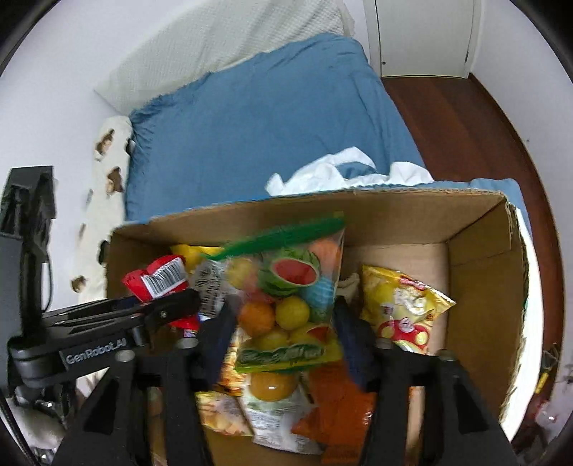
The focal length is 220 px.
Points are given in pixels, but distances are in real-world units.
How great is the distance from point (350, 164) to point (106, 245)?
1006 millimetres

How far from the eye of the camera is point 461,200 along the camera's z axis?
0.084 m

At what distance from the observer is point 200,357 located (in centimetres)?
7.0

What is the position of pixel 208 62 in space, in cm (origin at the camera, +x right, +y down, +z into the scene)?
(-41.6, -100.5, 87.3)

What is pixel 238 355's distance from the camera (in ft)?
0.471

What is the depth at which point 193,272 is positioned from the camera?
21.4cm

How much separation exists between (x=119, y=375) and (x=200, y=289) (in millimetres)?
154

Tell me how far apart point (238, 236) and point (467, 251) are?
0.599ft

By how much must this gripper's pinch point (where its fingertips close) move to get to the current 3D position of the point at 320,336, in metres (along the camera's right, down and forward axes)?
(0.023, 0.026, 0.009)

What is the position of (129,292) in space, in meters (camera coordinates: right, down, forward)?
(-0.172, 0.055, 0.198)

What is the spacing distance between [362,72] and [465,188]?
2.710 feet

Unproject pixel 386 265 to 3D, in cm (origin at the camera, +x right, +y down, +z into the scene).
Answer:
(9.0, 2.0, 17.8)

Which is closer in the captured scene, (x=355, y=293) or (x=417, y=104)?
(x=355, y=293)

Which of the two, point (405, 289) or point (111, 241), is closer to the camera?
point (405, 289)

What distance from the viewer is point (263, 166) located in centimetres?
66.5

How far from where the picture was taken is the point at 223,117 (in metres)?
0.799

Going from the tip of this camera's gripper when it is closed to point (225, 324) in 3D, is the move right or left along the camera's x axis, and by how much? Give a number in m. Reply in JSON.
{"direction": "left", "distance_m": 0.027}

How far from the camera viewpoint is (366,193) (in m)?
0.098

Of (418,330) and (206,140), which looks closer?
(418,330)

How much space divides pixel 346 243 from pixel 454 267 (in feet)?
0.338

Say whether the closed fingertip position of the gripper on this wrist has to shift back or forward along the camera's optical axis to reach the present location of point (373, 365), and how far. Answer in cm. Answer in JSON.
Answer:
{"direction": "back", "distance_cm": 6.3}

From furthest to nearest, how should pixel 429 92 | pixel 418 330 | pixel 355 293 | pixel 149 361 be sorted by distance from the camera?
pixel 429 92, pixel 355 293, pixel 418 330, pixel 149 361

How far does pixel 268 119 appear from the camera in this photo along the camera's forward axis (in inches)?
27.79

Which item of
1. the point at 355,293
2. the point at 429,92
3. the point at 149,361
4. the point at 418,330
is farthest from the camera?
the point at 429,92

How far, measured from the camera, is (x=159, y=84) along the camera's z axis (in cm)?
92.5

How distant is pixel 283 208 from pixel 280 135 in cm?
63.8

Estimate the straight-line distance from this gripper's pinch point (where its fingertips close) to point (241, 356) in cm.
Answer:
5.6
